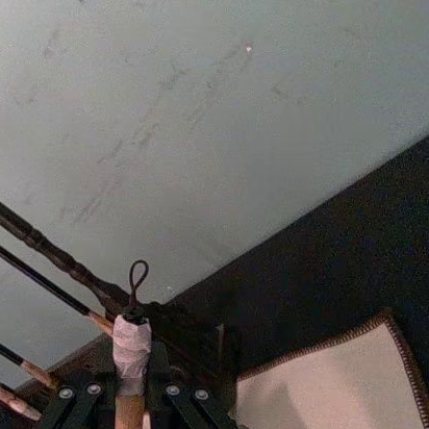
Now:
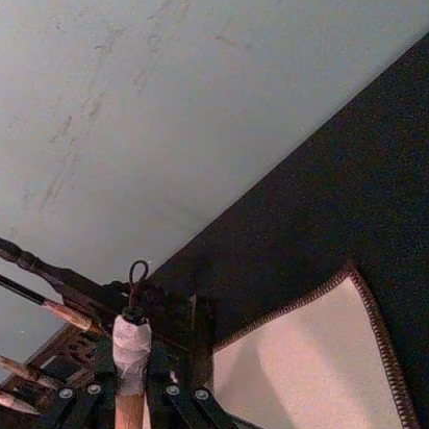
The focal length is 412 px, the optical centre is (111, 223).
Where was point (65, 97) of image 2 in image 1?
[120, 124]
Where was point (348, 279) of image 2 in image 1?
[383, 325]
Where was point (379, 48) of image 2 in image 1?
[420, 118]
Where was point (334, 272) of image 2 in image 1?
[369, 317]
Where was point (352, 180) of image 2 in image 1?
[388, 235]
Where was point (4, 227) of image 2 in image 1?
hidden
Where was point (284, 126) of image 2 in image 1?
[322, 176]
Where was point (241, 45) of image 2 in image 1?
[293, 98]
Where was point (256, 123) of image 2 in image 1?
[296, 170]
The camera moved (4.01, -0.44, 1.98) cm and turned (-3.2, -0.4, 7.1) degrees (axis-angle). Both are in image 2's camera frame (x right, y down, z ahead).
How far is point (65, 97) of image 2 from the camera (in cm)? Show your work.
Same point in image 1: (120, 124)
Lens distortion: small
With the camera's turn undone = (120, 124) rotated by (3.2, 0.4, -7.1) degrees = (109, 99)
Disparity in x = 109 - 65 = 44 px
Pixels from centre = 109 - 111 = -2 px
Depth = (focal length * move right - pixels from centre * move ahead) / disparity = (412 * 4.01 - (-2) * 1.98) / 44 = (1652.12 - (-3.96)) / 44 = 1656.08 / 44 = 37.6 cm
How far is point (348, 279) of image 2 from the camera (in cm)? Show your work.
Same point in image 1: (383, 325)
Lens distortion: small
With the camera's turn undone = (383, 325) rotated by (3.2, 0.4, -7.1) degrees = (393, 267)
Disparity in x = 393 - 348 = 45 px
Pixels from centre = 393 - 111 = 282 px
Depth = (focal length * move right - pixels from centre * move ahead) / disparity = (412 * 4.01 - 282 * 1.98) / 45 = (1652.12 - 558.36) / 45 = 1093.76 / 45 = 24.3 cm
